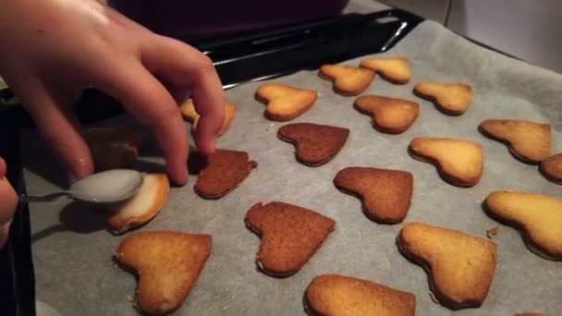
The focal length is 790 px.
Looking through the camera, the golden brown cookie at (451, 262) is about 47 centimeters away.
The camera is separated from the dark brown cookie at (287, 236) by 49 centimeters.
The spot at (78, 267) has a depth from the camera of 47 centimeters.
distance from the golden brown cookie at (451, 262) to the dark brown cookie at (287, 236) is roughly 10 centimeters
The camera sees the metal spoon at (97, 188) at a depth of 49 centimeters.
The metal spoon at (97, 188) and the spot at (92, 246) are 4 centimeters apart.
